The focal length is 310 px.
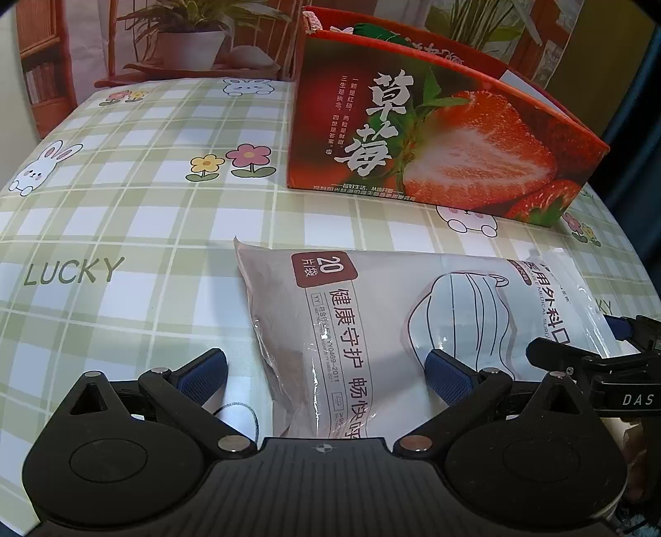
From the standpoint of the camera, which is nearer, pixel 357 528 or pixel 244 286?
pixel 357 528

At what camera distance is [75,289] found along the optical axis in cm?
15.4

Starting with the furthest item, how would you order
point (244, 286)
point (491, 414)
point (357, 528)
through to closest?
point (244, 286)
point (491, 414)
point (357, 528)

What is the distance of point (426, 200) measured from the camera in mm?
252

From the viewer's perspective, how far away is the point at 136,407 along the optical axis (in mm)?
81

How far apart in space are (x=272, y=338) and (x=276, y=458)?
8.9cm

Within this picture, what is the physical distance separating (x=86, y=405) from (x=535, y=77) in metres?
0.751

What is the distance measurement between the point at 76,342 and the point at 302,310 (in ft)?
0.456

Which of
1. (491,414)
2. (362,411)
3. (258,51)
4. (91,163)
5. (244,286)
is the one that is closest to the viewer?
(491,414)

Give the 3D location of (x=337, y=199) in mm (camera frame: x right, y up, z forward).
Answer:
(10, 63, 239)

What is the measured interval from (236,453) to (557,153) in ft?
1.002

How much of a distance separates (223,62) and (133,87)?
0.188m

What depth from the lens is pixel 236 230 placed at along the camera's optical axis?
0.205 m

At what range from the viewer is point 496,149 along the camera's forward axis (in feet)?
0.666

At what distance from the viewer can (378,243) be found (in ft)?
0.717

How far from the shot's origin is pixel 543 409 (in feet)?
0.209

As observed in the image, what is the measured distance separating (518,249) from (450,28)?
43.6 cm

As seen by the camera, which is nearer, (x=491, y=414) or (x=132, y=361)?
(x=491, y=414)

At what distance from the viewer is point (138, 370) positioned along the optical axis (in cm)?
13.8

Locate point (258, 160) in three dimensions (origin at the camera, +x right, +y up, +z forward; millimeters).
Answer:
(-59, 105, 254)

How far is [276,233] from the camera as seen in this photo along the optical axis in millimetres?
208

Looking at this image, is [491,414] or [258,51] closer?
[491,414]

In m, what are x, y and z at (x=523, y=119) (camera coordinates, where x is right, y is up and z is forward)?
(0.153, 0.122, 0.177)
